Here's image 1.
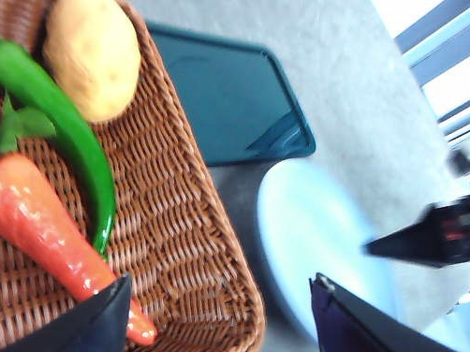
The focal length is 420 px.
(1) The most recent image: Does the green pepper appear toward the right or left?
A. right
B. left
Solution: B
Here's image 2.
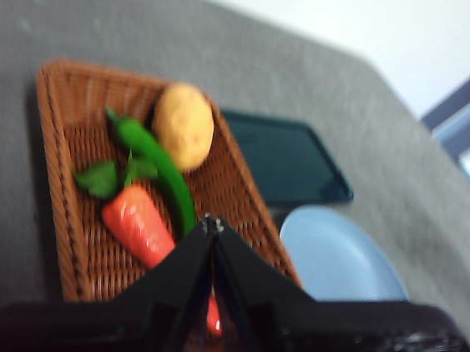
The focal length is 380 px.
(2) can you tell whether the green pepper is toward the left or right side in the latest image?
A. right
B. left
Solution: B
